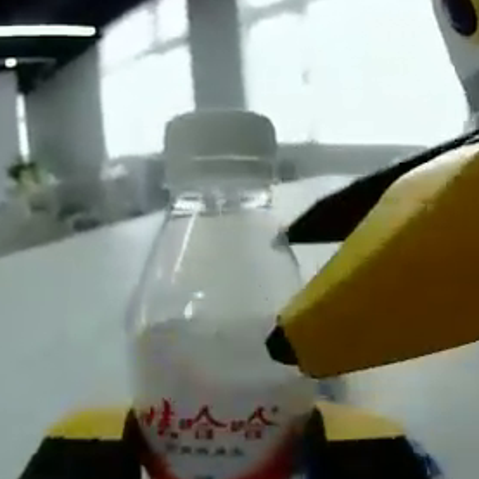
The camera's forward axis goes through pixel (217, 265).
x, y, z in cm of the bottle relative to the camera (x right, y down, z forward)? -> (0.1, 4.0, 8.4)
